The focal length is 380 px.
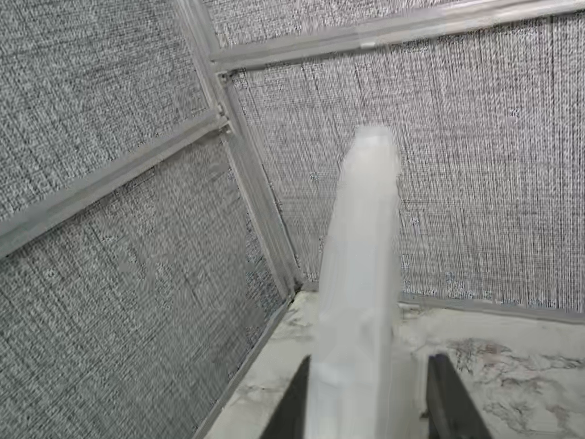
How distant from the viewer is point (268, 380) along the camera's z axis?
0.692 m

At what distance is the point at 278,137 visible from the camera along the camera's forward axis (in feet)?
2.349

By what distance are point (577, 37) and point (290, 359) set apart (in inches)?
25.01

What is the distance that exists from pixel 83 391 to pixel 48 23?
0.434m

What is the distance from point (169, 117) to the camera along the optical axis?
654mm

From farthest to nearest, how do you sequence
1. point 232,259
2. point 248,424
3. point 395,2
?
point 232,259 > point 248,424 > point 395,2

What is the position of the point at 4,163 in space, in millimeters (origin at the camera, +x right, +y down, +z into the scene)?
(-311, -64, 504)

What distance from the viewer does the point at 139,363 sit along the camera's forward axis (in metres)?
0.646

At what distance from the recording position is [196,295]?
72.0 centimetres

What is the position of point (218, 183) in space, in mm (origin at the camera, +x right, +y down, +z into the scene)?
(-126, -65, 742)

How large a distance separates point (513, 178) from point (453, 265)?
7.78 inches

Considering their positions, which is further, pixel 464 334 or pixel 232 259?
pixel 232 259

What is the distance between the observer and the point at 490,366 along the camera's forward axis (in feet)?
1.809

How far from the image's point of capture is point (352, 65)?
0.561m

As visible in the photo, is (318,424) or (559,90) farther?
(559,90)

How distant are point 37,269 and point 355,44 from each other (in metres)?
0.471

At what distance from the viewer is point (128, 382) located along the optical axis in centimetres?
63.6
